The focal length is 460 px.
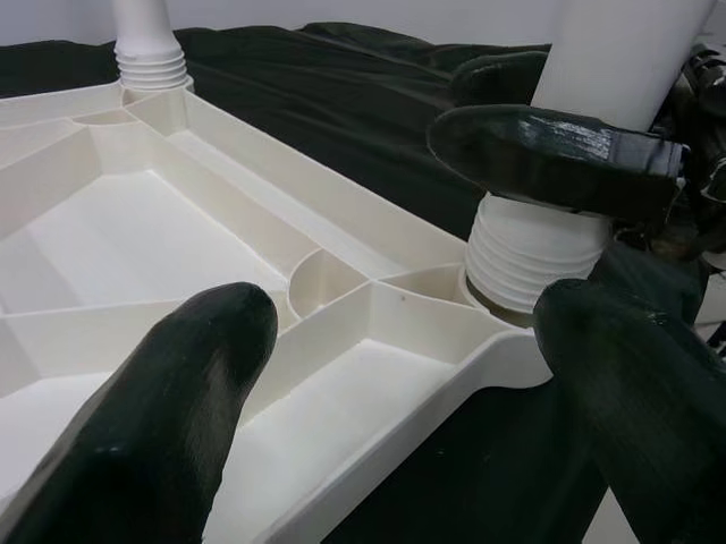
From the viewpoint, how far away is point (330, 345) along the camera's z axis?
18.4 cm

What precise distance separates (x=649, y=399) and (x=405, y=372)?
0.12 meters

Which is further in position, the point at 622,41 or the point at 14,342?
the point at 14,342

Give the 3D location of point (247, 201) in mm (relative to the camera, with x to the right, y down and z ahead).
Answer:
(-64, -38, 243)

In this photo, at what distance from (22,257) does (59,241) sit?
1.9 cm

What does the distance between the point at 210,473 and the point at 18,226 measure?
0.25 metres

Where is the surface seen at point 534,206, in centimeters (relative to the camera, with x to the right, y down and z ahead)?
(5.3, -2.1, 14.7)

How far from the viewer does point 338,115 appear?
40.4cm

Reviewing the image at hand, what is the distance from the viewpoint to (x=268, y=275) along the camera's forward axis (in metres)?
0.23

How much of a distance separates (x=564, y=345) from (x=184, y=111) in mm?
341

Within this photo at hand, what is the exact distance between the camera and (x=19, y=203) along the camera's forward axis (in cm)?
25.2

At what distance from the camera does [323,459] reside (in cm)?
14.9

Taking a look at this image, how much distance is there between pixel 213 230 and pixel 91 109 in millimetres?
163

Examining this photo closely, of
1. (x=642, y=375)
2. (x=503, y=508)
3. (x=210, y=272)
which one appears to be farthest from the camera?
(x=210, y=272)

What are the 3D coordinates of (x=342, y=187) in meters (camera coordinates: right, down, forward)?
(-0.015, -0.049, 0.260)

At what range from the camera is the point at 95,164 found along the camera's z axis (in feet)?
0.94

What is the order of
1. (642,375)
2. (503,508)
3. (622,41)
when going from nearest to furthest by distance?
(642,375) → (622,41) → (503,508)

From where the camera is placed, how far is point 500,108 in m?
0.12

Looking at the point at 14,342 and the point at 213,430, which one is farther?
the point at 14,342

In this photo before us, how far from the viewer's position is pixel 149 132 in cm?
29.7

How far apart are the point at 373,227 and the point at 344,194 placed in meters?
0.03

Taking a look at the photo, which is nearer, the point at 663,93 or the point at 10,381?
the point at 663,93

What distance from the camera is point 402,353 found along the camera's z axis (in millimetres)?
192
